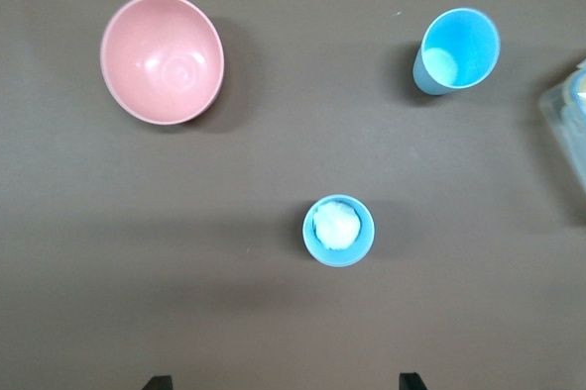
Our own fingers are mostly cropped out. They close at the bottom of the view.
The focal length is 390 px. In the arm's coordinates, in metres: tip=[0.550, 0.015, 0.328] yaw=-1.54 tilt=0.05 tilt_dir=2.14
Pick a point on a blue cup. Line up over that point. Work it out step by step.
Blue cup: pixel (459, 51)
Going straight down, the gripper lands at: (312, 253)
Offset right in the picture ≈ 0.171 m
Offset up in the picture ≈ 0.229 m
Picture right, in the arm's axes = (cos(yaw), sin(yaw)) = (cos(-1.54), sin(-1.54)) = (0.031, -1.000)
Picture up, in the arm's axes = (-sin(yaw), cos(yaw)) = (1.000, 0.031)
Move = offset right * picture right + offset up * picture up = 0.171 * (0.031, -1.000) + 0.229 * (1.000, 0.031) = (0.234, -0.164) m
New position = tip + move = (0.550, 0.015) + (0.234, -0.164) = (0.784, -0.149) m
Length of the move = sqrt(0.234^2 + (-0.164)^2) = 0.286 m
Lined up to begin with (within 0.02 m)? 0.286 >= 0.02, so no
